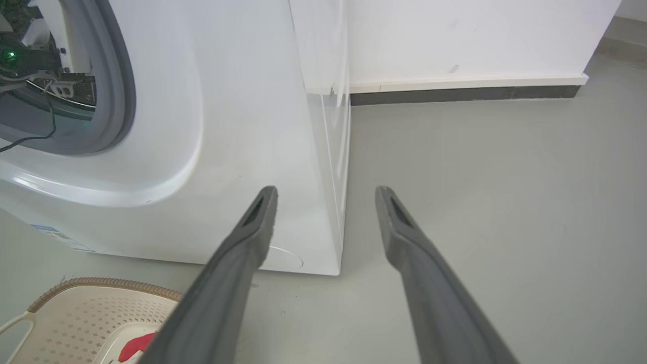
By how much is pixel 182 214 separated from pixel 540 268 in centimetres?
59.0

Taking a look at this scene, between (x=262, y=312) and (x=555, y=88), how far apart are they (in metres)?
0.960

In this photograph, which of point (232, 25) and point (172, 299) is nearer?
point (232, 25)

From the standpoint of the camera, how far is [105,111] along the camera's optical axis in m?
0.230

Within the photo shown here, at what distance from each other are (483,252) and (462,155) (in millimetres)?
263

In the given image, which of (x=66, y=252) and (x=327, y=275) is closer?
(x=327, y=275)

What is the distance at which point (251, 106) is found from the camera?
0.619ft

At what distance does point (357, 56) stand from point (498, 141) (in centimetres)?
45.2

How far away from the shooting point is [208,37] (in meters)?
0.153

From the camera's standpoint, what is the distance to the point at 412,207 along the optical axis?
543mm

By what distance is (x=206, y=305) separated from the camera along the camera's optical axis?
0.202 ft

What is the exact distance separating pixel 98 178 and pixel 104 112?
15.0 centimetres

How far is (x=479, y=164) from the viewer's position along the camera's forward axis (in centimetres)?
59.5

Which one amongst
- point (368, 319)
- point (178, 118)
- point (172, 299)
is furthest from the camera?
point (368, 319)

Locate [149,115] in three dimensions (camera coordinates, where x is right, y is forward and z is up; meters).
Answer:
(-0.164, 0.236, 0.060)

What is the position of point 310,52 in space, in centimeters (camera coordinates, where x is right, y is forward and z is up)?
(-0.8, 19.0, 9.7)

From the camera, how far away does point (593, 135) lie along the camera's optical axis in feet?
1.959

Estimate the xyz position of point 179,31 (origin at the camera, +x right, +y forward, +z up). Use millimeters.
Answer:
(-97, 168, 101)

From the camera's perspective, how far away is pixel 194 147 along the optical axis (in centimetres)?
23.9

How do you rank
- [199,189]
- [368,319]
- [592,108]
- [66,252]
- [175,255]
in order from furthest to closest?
[592,108] → [66,252] → [175,255] → [368,319] → [199,189]

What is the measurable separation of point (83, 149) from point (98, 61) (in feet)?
0.488

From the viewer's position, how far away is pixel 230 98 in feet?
0.605

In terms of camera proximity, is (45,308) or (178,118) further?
(45,308)
